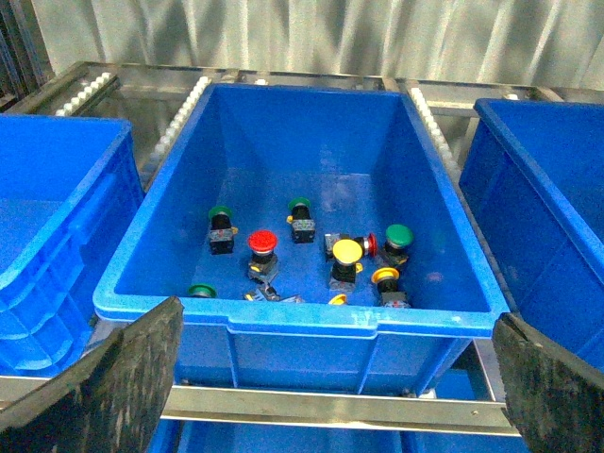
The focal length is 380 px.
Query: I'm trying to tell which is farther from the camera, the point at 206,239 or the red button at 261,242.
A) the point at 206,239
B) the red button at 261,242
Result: A
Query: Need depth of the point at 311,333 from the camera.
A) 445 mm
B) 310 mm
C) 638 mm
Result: B
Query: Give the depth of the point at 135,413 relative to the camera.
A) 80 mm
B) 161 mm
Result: A
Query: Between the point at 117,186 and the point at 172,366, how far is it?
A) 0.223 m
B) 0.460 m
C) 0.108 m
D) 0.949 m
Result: B
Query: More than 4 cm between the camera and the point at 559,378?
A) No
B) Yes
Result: B
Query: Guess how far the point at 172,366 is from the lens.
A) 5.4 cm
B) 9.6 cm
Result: B
